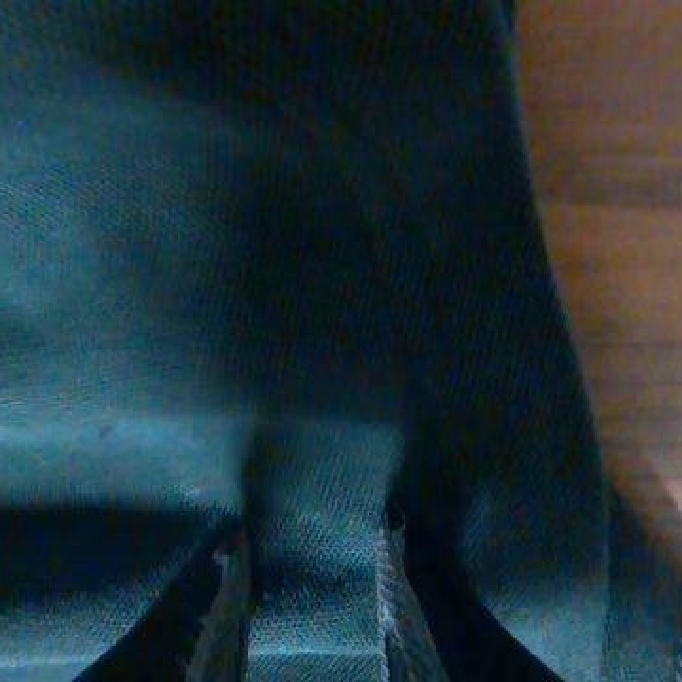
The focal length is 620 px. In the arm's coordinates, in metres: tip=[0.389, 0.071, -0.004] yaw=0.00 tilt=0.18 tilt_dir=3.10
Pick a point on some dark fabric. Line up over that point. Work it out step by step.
Dark fabric: at (127, 237)
Where the gripper would land: (311, 547)
Gap right in the image ≈ -0.025 m
Gap up in the image ≈ 0.049 m
Image right, in the arm's axes = (cos(yaw), sin(yaw)) = (cos(0.00), sin(0.00)) = (1.000, 0.000)
Image up, in the arm's axes = (-sin(yaw), cos(yaw)) = (0.000, 1.000)
Move = gap right × image right + gap up × image up = -0.025 × (1.000, 0.000) + 0.049 × (0.000, 1.000) = (-0.025, 0.049) m
New position = tip + move = (0.389, 0.071) + (-0.025, 0.049) = (0.364, 0.120) m
Distance to move = √((-0.025)² + 0.049²) = 0.055 m
Lined up to begin with (within 0.02 m)? 0.055 ≥ 0.02, so no
